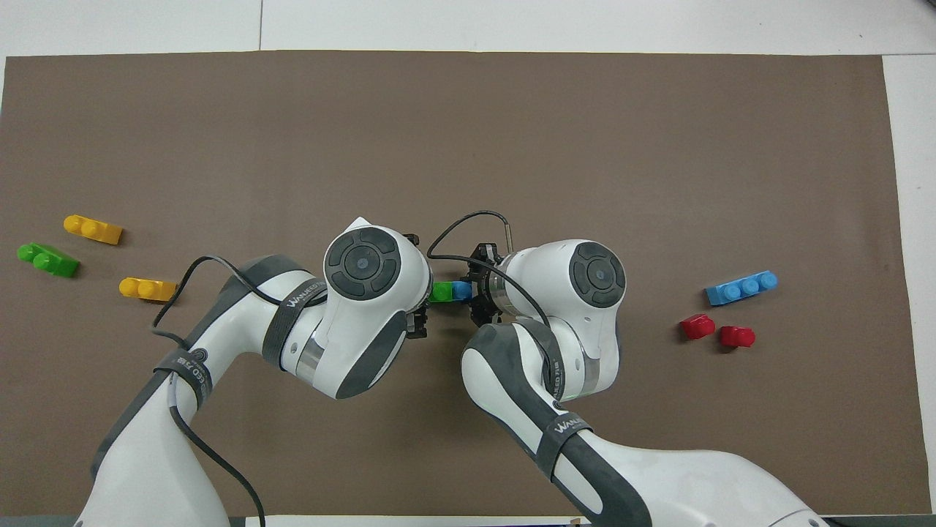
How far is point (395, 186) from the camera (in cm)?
87.6
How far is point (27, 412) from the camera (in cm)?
82.6
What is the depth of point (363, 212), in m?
0.872
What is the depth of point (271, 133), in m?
0.883
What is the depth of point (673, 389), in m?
0.836
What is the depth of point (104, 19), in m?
0.920
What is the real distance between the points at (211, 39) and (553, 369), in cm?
85.4
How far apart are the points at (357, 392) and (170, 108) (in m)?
0.699
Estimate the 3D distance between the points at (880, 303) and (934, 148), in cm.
29.7
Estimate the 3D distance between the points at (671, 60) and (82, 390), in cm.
115.9
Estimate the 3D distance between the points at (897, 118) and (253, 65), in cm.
114.5
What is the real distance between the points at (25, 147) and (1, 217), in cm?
12.8
